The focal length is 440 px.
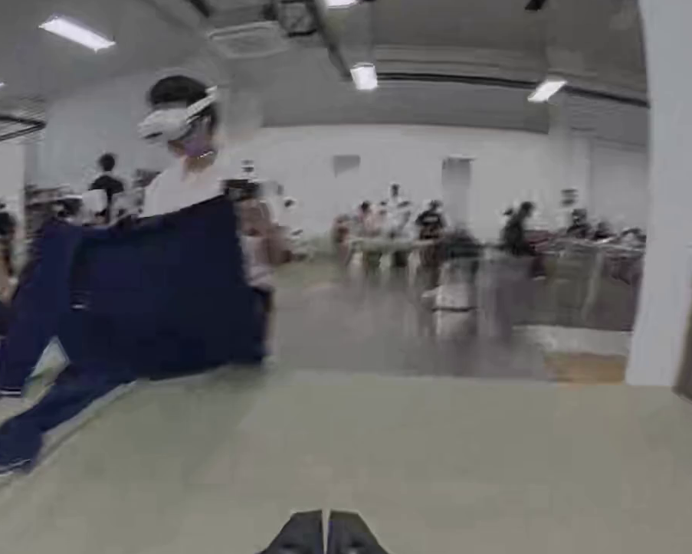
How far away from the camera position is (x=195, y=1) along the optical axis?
23.642 feet

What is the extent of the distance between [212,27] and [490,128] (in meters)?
5.851

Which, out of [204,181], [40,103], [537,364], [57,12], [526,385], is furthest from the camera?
[40,103]

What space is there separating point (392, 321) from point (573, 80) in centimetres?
854.4

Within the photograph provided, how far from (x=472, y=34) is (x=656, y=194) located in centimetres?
911.3

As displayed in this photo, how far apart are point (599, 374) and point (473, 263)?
121.1 centimetres

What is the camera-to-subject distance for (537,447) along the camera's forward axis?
681mm

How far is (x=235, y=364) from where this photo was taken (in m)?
1.080

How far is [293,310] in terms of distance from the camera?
404.9 cm

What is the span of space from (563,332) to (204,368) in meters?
3.260

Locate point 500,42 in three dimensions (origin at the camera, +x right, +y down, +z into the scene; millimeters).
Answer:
(3518, -5476, 8842)

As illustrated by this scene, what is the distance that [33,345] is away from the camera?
83.4 centimetres

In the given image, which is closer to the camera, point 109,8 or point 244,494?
point 244,494

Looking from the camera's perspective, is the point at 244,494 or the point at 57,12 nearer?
the point at 244,494

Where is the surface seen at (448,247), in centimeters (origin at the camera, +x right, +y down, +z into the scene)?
(73.4, -22.3, 307.8)

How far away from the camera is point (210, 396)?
87.5cm

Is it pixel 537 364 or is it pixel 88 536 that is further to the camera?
pixel 537 364

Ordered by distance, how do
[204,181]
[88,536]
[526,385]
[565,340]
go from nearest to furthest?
[88,536], [526,385], [204,181], [565,340]

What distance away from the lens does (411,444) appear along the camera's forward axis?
0.699m

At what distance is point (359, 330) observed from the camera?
133.19 inches

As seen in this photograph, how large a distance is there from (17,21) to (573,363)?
10.356 meters

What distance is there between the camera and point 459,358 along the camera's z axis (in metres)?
2.752

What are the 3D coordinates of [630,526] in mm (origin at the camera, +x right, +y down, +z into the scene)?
(401, 326, 450)
